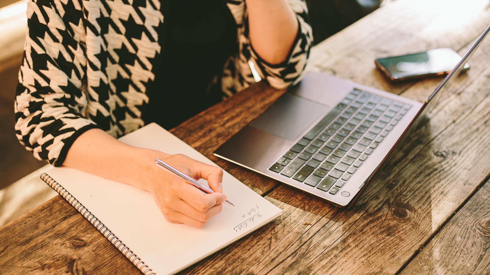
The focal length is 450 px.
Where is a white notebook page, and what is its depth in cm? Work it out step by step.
Pixel: (149, 219)
Opposite edges: (47, 172), (278, 215)
Size in pixels = sqrt((278 - 47)^2 + (215 - 172)^2) = 235 px
Physical size ≈ 31.1 cm
Distance from the camera = focal length * physical size / size in pixels = 450 * 31.1 / 235 = 59.6 cm
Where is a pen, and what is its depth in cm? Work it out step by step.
Pixel: (187, 178)
Opposite edges: (154, 159), (234, 205)
Size in pixels = sqrt((234 - 154)^2 + (205 - 159)^2) = 92 px
Physical size ≈ 11.7 cm
Distance from the camera = focal length * physical size / size in pixels = 450 * 11.7 / 92 = 57.2 cm
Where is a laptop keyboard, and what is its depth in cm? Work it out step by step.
Pixel: (340, 141)
Opposite edges: (292, 177), (393, 100)
Size in pixels = sqrt((393 - 292)^2 + (177 - 100)^2) = 127 px
Physical size ≈ 20.1 cm
Distance from the camera = focal length * physical size / size in pixels = 450 * 20.1 / 127 = 71.2 cm
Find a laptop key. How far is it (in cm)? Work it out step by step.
Pixel: (321, 125)
Opposite edges: (305, 138), (338, 110)
Size in pixels = sqrt((338 - 305)^2 + (138 - 110)^2) = 43 px
Physical size ≈ 7.2 cm
Distance from the camera = focal length * physical size / size in pixels = 450 * 7.2 / 43 = 75.3 cm
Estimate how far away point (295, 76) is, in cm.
85.3
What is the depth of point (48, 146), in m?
0.67
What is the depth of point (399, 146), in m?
0.71
